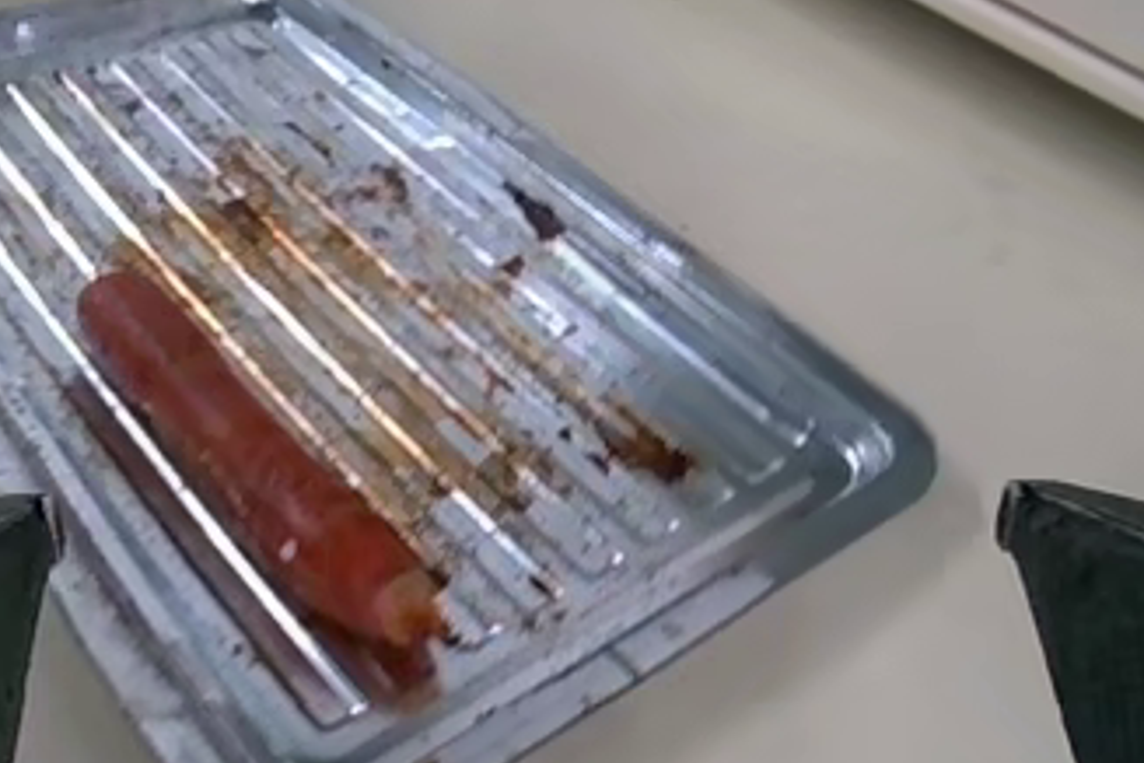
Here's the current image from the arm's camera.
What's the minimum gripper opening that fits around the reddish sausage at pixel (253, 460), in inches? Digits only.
0.8

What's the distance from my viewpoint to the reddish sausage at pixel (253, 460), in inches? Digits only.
9.5

